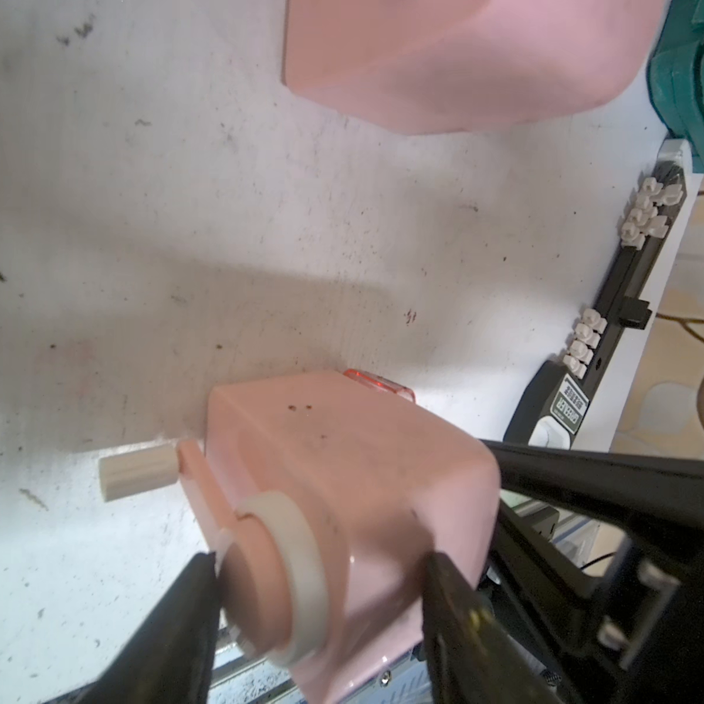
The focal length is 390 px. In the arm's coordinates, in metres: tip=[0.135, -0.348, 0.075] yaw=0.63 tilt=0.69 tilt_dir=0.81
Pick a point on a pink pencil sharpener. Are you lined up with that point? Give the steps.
Pink pencil sharpener: at (345, 488)
Going straight down, the gripper lands at: (321, 573)
Offset right in the image ≈ 0.006 m
Offset up in the image ≈ 0.022 m
Image right, in the arm's axes = (cos(yaw), sin(yaw)) = (cos(0.63), sin(0.63)) = (0.808, 0.589)
Image up, in the arm's axes = (-sin(yaw), cos(yaw)) = (-0.589, 0.808)
Move = offset right · image right + offset up · image up = 0.006 · (0.808, 0.589) + 0.022 · (-0.589, 0.808) = (-0.008, 0.021) m
Target = tip + move = (0.135, -0.348) + (-0.008, 0.021) = (0.127, -0.327) m
Distance to move = √((-0.008)² + 0.021²) = 0.022 m
Lined up (within 0.02 m)? 0.022 ≥ 0.02, so no
